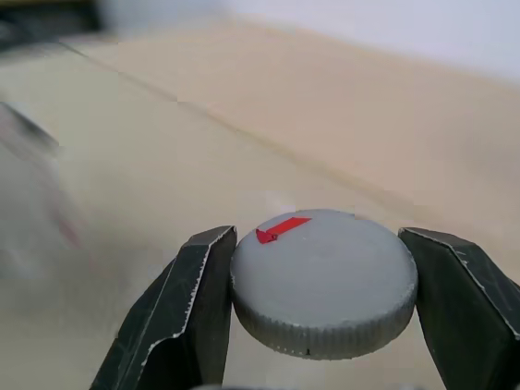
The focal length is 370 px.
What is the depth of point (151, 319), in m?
0.061
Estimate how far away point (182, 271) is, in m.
0.070
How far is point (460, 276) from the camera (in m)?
0.070
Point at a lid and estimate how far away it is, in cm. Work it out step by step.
Position in the image: (322, 280)
Edge pixels: (232, 284), (417, 284)
Size in the image = 417 - 232 = 185 px
Real size ~ 4.2 cm
Depth = focal length * real size / size in the image = 370 * 4.2 / 185 = 8.4 cm
